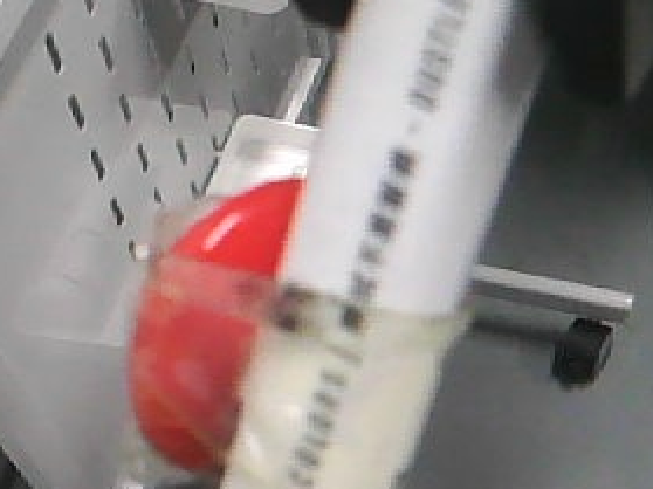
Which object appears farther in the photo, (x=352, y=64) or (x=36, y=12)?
(x=36, y=12)

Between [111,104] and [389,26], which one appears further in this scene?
[111,104]

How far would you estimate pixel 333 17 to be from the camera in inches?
3.77

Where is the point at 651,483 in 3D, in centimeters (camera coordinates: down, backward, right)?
(22.2, -109.5, 29.9)

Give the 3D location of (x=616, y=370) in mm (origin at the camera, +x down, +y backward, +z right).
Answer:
(125, -1164, 283)

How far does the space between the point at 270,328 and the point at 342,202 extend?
12mm

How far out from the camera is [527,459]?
1.115 metres

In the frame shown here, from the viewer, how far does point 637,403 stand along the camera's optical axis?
1143mm

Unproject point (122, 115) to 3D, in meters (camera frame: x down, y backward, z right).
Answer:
(-0.070, -0.621, -0.110)

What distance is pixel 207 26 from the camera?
71.9 cm

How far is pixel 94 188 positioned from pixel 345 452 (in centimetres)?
53.0

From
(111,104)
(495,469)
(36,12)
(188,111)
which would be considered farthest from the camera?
(495,469)

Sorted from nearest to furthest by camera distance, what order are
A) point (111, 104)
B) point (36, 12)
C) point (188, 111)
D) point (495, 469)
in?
point (36, 12) < point (111, 104) < point (188, 111) < point (495, 469)

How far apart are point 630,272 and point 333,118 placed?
3.891ft

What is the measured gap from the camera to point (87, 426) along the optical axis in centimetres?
65.4

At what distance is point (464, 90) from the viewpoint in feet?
0.276

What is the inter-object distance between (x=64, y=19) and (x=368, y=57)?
477mm

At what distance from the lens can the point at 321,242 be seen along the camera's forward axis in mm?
87

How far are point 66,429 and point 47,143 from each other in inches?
6.75

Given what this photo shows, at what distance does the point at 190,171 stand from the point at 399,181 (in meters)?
0.666

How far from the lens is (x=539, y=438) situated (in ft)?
3.698

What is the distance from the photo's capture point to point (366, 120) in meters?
0.085
